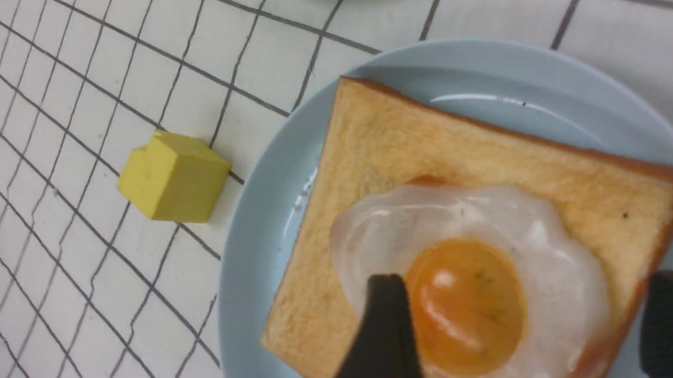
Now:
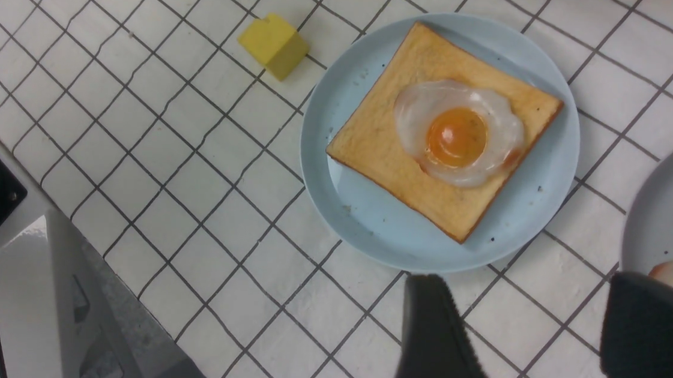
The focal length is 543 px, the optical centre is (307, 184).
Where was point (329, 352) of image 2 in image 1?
out of view
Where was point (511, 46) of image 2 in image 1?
[541, 71]
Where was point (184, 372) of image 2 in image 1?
out of view
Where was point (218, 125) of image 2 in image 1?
[146, 306]
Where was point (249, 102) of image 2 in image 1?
[174, 263]
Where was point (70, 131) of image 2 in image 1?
[19, 335]
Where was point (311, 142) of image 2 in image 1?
[246, 327]
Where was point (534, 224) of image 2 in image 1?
out of view
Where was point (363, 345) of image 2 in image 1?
out of view
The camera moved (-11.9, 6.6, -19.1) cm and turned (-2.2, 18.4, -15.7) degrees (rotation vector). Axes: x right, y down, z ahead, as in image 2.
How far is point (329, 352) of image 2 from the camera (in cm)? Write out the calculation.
In image 1: out of view, so can't triangulate
Estimated depth ≈ 38.1 cm
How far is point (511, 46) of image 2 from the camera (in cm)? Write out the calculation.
In image 1: (541, 71)
Lens distortion: small
Without the rotation = (541, 71) rotated by (2.2, -18.4, 15.7) degrees = (379, 100)
Parallax in x = 379 - 511 = -132 px
Pixels from centre = 379 - 307 = 72 px
Depth = (focal length * move right - pixels from centre * move ahead) / parallax = (543 * (-11.9) - 72 * (-19.1)) / (-132) = (-6461.7 - (-1375.2)) / (-132) = -5086.5 / (-132) = 38.5 cm
